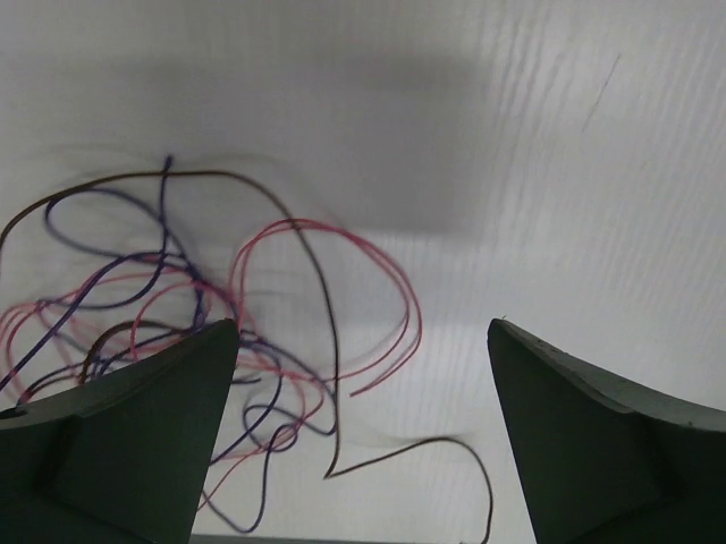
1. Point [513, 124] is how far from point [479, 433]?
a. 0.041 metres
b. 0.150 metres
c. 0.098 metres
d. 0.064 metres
b
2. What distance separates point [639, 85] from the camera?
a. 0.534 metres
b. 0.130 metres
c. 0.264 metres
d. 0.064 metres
b
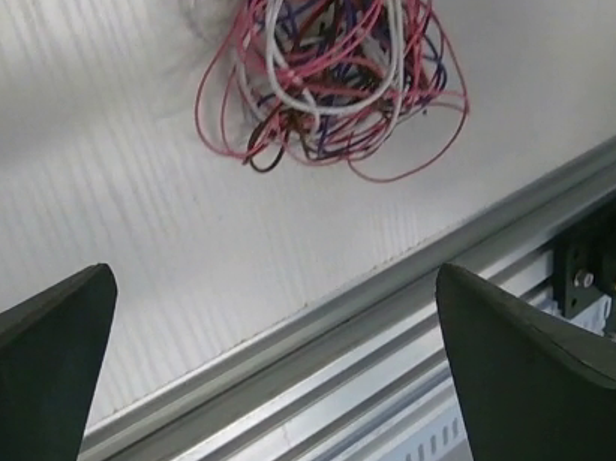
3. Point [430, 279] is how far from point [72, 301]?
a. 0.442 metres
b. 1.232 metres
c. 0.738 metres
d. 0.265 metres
d
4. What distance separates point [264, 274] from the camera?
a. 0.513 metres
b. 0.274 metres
b
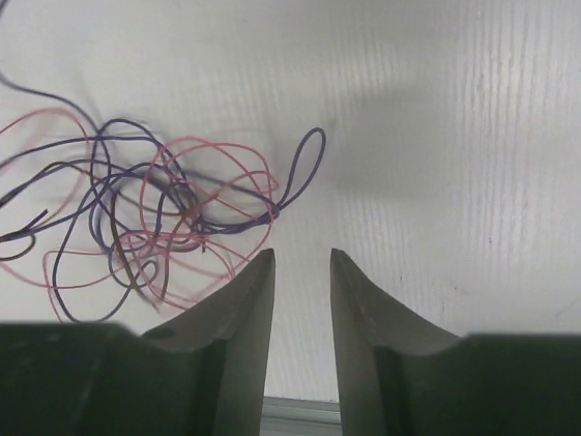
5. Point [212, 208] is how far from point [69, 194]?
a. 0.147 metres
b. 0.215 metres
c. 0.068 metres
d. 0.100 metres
d
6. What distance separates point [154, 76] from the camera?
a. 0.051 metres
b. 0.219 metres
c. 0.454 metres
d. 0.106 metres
b
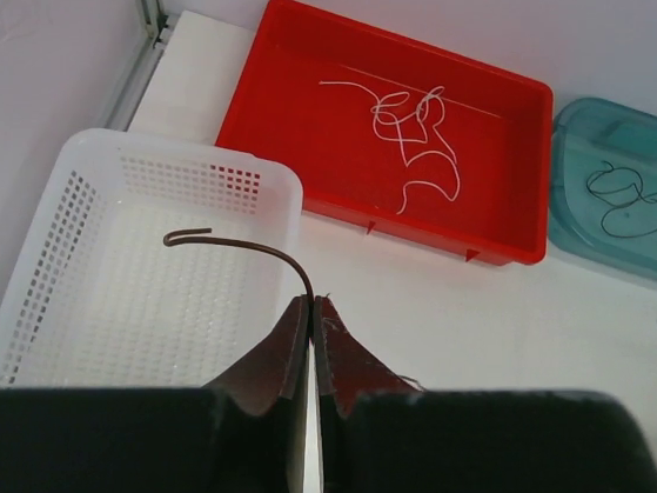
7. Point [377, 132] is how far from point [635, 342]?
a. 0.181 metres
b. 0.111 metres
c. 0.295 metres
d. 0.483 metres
d
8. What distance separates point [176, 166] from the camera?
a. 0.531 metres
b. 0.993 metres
a
